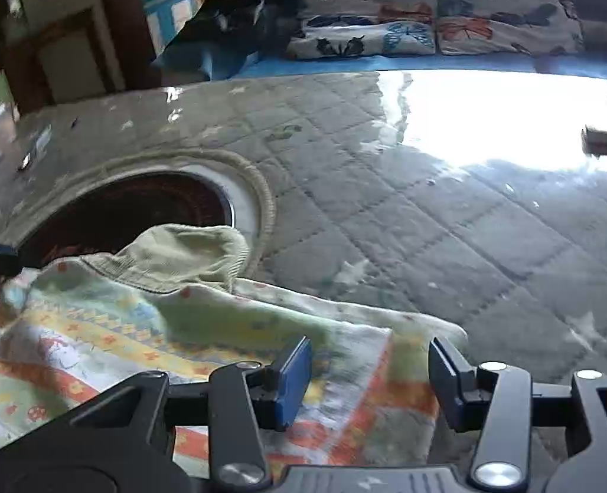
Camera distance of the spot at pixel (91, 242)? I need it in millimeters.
about 328 millimeters

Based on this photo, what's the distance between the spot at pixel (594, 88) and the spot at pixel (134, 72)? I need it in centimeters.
about 276.3 centimeters

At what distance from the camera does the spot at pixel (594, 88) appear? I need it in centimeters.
about 37.6 centimeters

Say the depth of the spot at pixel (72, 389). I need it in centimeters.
about 16.8 centimeters

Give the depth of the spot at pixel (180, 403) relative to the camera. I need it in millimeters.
about 91 millimeters

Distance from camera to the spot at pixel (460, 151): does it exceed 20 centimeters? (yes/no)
yes

